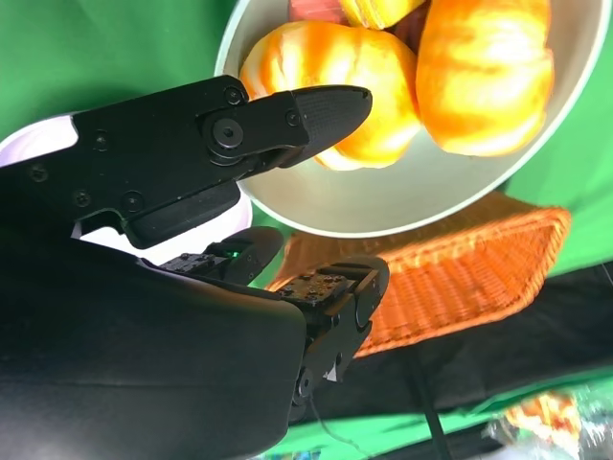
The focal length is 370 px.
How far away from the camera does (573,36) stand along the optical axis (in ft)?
0.67

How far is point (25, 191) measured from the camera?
2.49 inches

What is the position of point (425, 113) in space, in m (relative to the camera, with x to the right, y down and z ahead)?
(0.055, -0.055, 0.178)

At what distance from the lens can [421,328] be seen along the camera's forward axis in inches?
16.96

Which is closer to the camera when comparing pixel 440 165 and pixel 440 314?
pixel 440 165

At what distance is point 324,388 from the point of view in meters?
0.78

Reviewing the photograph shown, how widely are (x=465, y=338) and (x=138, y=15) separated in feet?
2.68

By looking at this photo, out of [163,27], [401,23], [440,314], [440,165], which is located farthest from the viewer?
[440,314]

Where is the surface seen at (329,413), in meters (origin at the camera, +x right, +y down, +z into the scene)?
(0.040, 0.374, 0.751)

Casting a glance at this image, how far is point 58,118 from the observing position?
9.36 inches

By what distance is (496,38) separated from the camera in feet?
0.48

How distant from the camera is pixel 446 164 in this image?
0.915 ft

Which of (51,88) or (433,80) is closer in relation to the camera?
(433,80)

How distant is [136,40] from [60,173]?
0.663ft

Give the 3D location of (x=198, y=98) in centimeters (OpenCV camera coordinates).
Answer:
(-2.5, -2.9, 8.2)

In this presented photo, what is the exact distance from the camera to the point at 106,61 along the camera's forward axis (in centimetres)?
23.3

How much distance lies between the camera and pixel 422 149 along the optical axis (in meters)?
0.29

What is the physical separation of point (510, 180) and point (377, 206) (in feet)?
0.57

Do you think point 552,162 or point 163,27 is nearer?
point 163,27

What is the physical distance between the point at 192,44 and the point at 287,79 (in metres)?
0.09

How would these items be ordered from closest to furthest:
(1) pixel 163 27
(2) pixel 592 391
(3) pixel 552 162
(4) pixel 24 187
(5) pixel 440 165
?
(4) pixel 24 187 → (1) pixel 163 27 → (5) pixel 440 165 → (3) pixel 552 162 → (2) pixel 592 391

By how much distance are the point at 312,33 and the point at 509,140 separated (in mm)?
105

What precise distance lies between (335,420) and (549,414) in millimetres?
411
